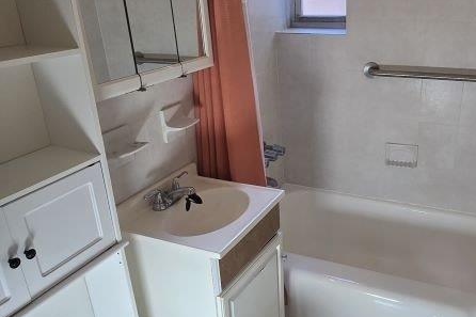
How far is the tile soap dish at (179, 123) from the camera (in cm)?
169.3
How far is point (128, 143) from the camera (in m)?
1.503
